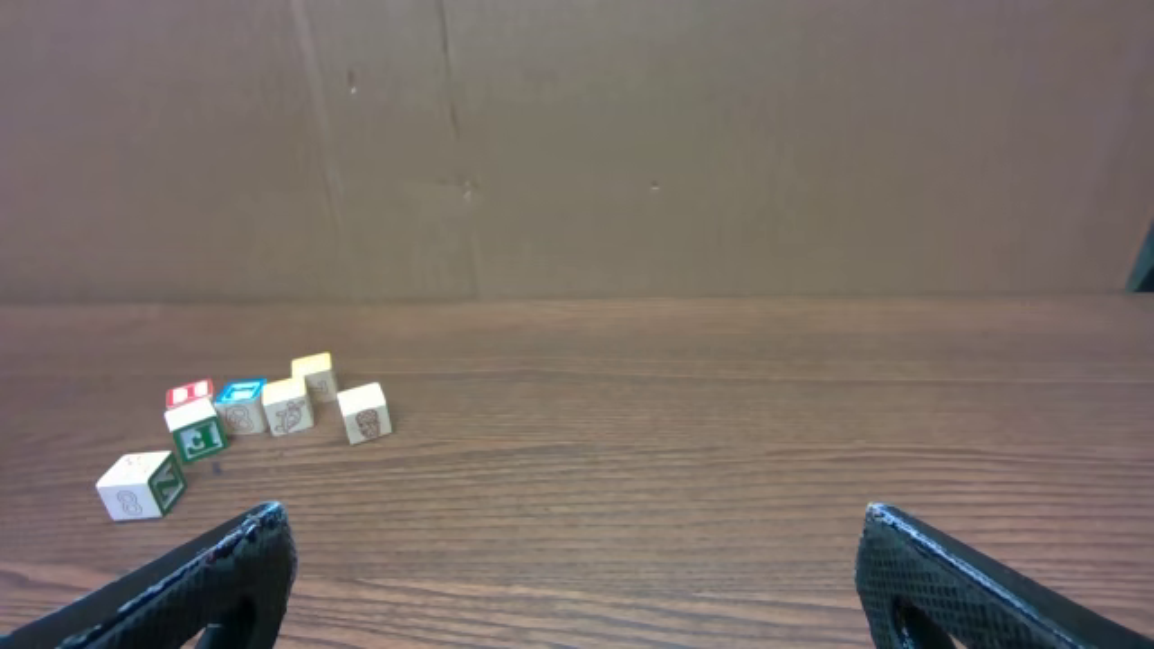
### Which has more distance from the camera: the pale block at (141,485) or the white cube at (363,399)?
The white cube

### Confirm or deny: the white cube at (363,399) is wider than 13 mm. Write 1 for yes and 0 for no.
1

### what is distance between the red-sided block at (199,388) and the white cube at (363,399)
138 mm

